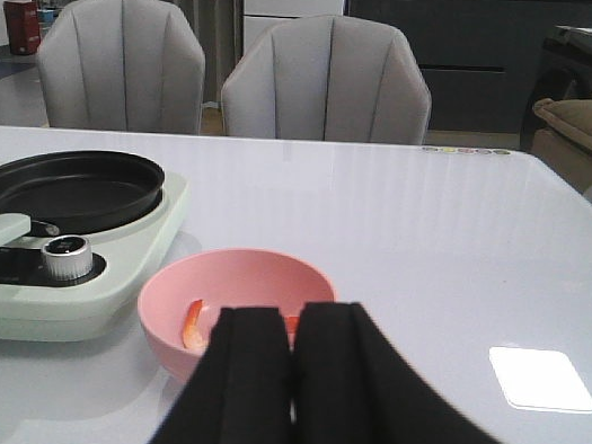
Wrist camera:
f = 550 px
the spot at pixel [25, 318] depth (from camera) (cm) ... 36
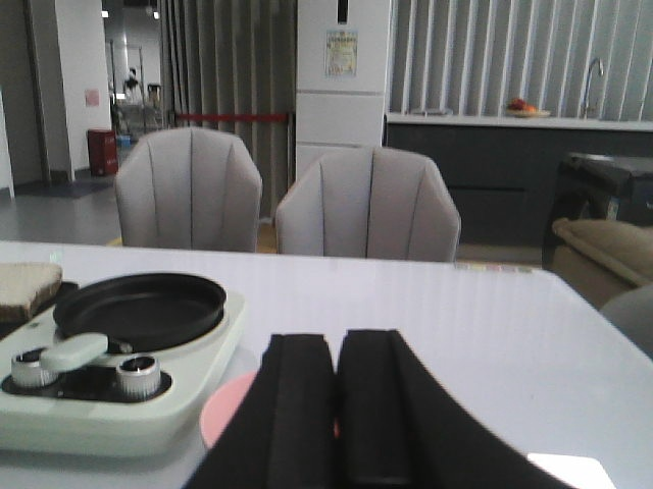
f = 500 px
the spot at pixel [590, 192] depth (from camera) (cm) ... 185
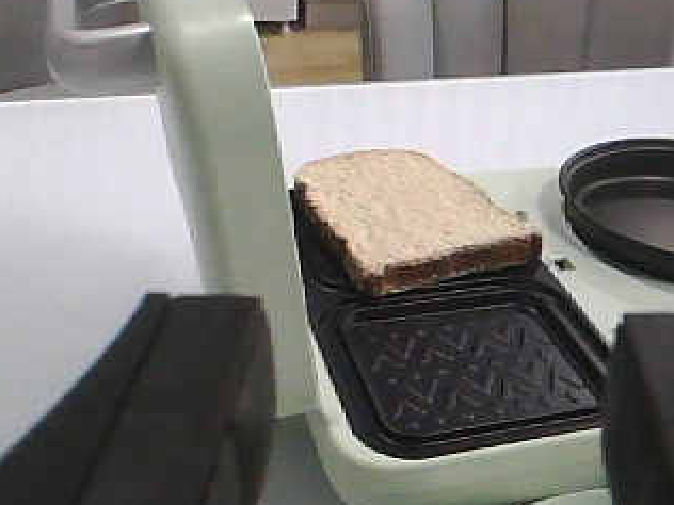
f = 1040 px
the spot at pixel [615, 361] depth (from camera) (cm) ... 11
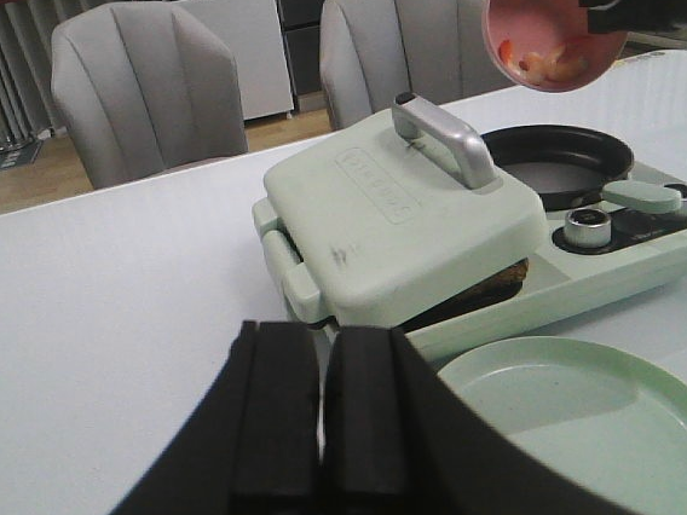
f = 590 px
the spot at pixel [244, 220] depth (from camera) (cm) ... 72
